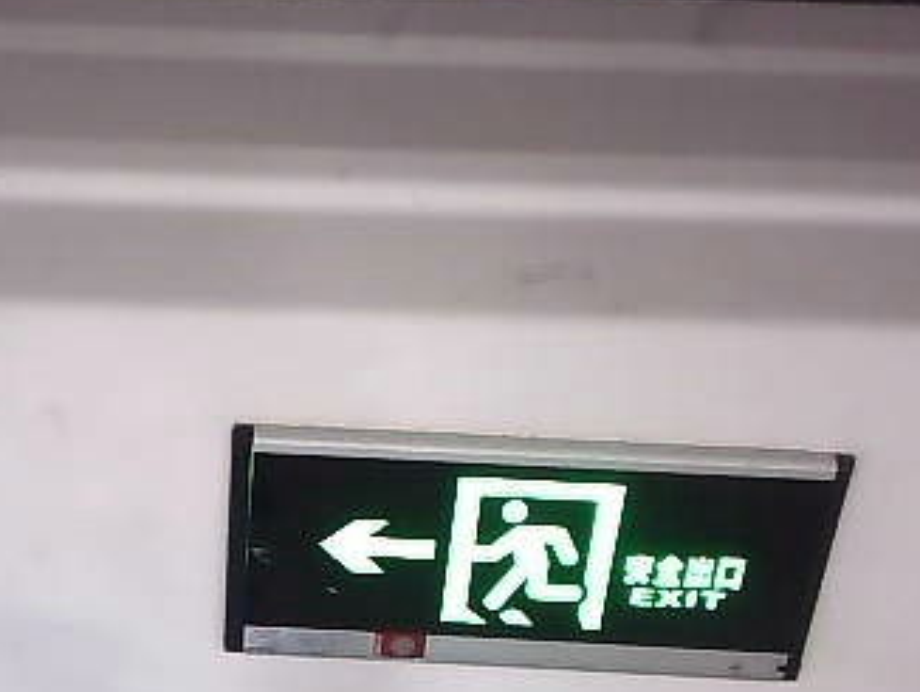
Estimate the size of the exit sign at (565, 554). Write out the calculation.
Physical span ≈ 39.0 cm
Edges: (231, 540), (826, 566)
Span in the image = sqrt((826 - 231)^2 + (566 - 540)^2) = 596 px
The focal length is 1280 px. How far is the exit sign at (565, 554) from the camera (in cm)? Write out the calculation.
Distance = focal length * physical span / span in the image = 1280 * 39.0 / 596 = 83.8 cm
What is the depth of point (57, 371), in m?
0.783
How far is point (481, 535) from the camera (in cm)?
82.9
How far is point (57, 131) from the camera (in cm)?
71.7
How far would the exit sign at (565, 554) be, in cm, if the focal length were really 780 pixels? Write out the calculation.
Distance = focal length * physical span / span in the image = 780 * 39.0 / 596 = 51.0 cm
